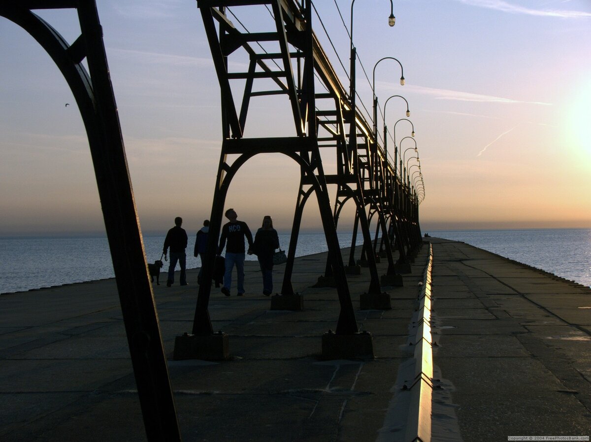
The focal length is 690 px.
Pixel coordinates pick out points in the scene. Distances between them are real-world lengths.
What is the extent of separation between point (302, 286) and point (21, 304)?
8.00m

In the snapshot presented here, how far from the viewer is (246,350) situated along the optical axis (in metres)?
9.29

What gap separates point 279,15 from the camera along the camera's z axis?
27.5ft

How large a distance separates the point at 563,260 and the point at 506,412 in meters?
74.1

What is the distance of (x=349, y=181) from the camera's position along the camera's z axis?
16172mm

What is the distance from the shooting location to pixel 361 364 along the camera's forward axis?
324 inches

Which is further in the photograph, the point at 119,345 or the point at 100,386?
the point at 119,345

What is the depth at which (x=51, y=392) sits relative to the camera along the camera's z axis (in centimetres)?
693

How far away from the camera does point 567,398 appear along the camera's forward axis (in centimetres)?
646

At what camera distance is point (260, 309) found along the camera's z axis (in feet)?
46.4

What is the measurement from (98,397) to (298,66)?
21.4 feet

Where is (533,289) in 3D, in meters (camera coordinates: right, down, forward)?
(6.95, 2.01, 20.06)

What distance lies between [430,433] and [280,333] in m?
5.58

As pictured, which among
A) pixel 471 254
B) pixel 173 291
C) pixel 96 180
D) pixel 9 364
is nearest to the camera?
pixel 96 180

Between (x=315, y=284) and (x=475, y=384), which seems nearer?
(x=475, y=384)

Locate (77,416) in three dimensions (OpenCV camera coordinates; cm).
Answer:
(-190, 170, 598)

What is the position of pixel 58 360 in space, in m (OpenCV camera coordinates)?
(-2.99, 1.76, 8.66)

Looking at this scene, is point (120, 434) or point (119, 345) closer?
point (120, 434)

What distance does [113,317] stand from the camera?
43.7ft

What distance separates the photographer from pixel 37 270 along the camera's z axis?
76938 mm

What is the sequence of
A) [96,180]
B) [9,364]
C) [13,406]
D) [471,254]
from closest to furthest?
[96,180]
[13,406]
[9,364]
[471,254]

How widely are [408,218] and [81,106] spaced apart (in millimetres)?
46433

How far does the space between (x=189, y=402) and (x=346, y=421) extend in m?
1.54
